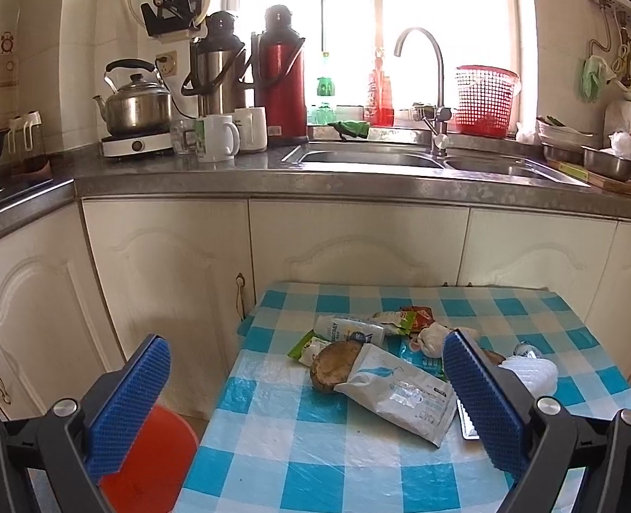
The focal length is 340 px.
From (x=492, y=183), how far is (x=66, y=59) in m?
1.201

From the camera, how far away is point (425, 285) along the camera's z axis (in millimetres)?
631

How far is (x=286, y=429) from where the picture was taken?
331 mm

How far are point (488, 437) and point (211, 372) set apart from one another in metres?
0.817

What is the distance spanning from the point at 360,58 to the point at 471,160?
524mm

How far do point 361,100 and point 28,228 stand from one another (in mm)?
1044

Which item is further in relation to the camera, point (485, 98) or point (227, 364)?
point (485, 98)

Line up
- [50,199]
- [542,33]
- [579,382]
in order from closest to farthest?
[579,382], [50,199], [542,33]

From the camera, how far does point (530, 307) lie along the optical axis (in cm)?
54.3

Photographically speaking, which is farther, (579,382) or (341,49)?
(341,49)

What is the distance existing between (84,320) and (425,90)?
1219 mm

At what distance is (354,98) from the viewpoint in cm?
105.9

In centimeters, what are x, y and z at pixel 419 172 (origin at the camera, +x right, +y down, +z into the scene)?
(17.9, -14.3, 54.8)

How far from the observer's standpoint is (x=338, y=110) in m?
1.052

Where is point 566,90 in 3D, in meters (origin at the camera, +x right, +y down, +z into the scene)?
(0.905, -0.572, 0.843)

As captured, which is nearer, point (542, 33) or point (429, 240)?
point (429, 240)

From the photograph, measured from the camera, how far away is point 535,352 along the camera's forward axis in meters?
0.373

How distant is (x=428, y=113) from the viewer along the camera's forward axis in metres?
0.884

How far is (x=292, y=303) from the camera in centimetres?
57.5

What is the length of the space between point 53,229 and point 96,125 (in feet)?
1.909

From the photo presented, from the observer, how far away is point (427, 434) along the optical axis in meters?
0.309

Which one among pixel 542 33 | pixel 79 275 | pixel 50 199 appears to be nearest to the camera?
pixel 50 199

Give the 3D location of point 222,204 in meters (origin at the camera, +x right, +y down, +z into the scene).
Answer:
(-0.172, -0.095, 0.601)
